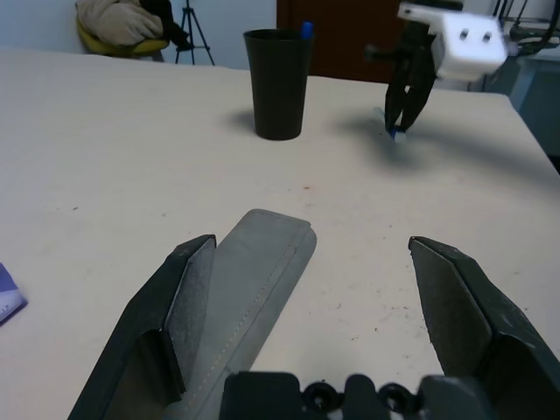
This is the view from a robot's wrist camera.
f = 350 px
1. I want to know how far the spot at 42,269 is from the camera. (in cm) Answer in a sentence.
The spot at 42,269 has a depth from the camera of 23.7 centimetres.
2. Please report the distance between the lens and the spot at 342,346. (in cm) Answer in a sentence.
The estimated depth of the spot at 342,346 from the camera is 19.0 centimetres.
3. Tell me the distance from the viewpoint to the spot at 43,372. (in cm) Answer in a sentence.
The camera sees the spot at 43,372 at a depth of 17.6 centimetres.
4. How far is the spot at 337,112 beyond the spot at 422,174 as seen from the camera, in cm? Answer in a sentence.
Subtracting the depth of the spot at 422,174 from that of the spot at 337,112 gives 14.9 centimetres.
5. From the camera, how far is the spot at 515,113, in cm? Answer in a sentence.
The range from the camera to the spot at 515,113 is 50.6 centimetres.
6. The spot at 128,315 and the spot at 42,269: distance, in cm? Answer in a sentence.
The Euclidean distance from the spot at 128,315 to the spot at 42,269 measures 20.8 centimetres.
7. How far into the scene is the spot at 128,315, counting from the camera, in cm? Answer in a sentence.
The picture puts the spot at 128,315 at a depth of 7.8 centimetres.
